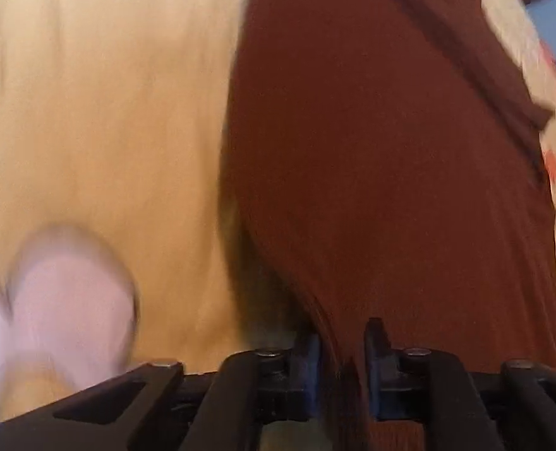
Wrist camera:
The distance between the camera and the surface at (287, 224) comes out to 0.189m.
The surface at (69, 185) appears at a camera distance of 0.142m.
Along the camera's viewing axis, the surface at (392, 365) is 0.100m out.
